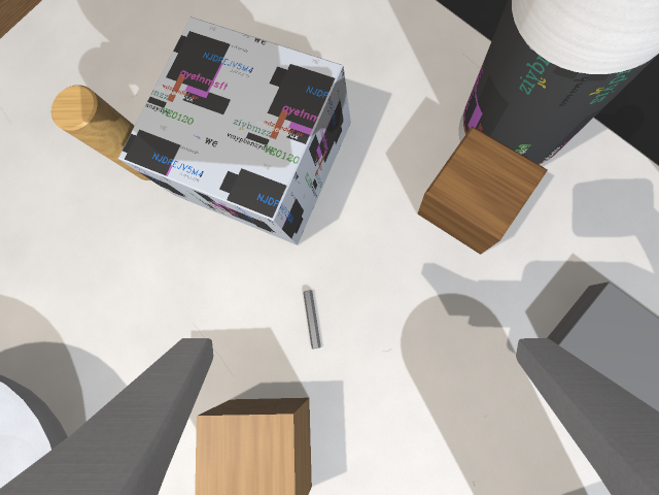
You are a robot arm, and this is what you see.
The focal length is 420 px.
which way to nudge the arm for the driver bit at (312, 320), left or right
left
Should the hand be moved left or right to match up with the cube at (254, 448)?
left
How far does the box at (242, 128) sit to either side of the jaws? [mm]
left 52 millimeters
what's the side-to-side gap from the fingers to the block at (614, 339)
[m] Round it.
right 0.14 meters
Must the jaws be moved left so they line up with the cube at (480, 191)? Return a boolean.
false
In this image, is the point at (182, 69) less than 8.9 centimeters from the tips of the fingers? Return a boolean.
false
